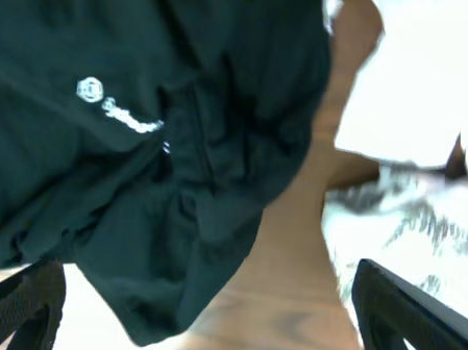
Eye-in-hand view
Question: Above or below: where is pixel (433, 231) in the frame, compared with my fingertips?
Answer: above

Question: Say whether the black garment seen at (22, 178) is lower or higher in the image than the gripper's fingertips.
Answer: higher

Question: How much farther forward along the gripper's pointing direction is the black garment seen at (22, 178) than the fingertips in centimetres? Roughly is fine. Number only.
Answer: 19

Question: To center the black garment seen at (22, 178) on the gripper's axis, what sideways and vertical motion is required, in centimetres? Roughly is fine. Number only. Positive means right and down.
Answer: -16, 6

